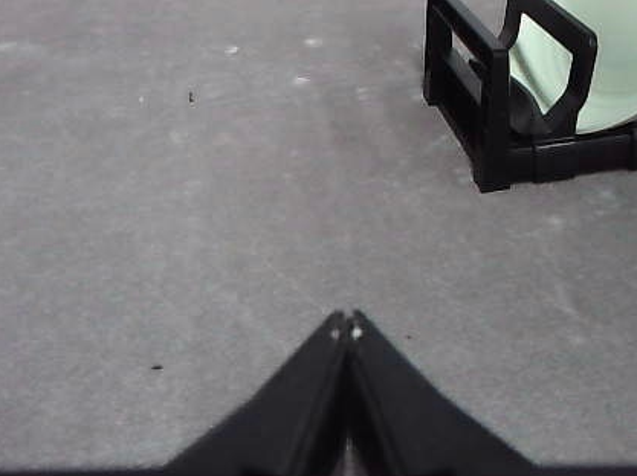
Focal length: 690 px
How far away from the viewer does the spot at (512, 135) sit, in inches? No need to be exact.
Maybe 14 inches.

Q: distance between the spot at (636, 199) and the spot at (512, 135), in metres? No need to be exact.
Estimated: 0.07 metres.

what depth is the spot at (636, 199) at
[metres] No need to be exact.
I'd estimate 0.35 metres.

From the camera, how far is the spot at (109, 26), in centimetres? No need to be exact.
Around 59 centimetres.

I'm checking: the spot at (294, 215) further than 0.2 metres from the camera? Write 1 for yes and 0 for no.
1

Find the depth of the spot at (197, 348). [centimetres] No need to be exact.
Approximately 28 centimetres.

